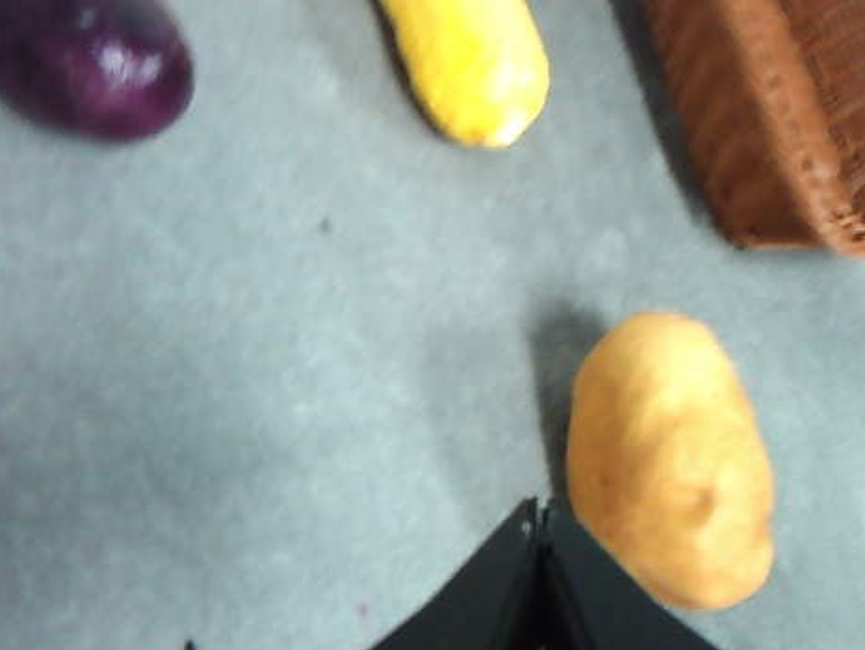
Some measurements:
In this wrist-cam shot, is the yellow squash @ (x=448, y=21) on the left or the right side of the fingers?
left
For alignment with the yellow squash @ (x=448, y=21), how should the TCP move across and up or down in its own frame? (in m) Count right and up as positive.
[-0.029, 0.078]
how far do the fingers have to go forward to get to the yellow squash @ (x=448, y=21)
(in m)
0.180
